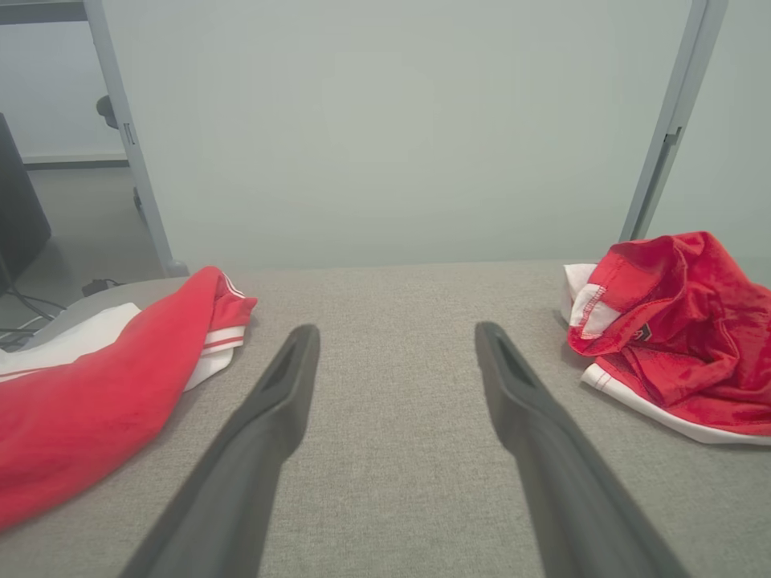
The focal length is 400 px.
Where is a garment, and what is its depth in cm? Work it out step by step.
Location: (752, 370)
Endpoints: (676, 429), (751, 283)
Apparent size = sqrt((751 - 676)^2 + (429 - 283)^2) = 164 px
Actual size: about 12.1 cm
Depth = focal length * actual size / apparent size = 400 * 12.1 / 164 = 29.5 cm
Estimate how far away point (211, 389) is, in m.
0.317
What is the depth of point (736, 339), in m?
0.289
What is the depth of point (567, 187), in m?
0.811
